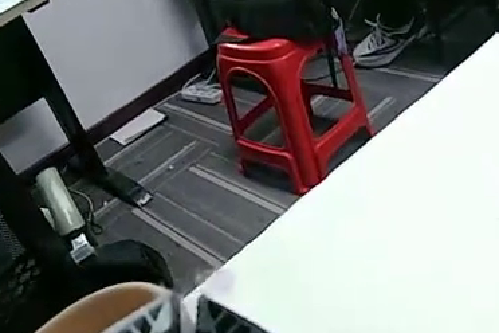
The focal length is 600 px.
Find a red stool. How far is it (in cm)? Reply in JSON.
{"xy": [276, 62], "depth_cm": 165.4}
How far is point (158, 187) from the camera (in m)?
2.12
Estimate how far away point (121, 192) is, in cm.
211.3
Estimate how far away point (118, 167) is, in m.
2.32
